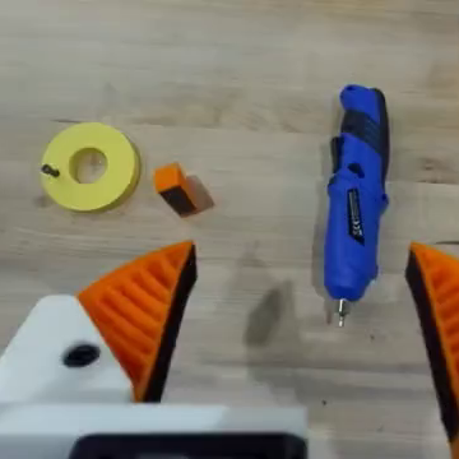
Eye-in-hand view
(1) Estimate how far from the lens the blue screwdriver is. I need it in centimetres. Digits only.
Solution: 42.5
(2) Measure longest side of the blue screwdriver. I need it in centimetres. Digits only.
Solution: 20.0
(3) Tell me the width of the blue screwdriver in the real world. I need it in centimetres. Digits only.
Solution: 5.1
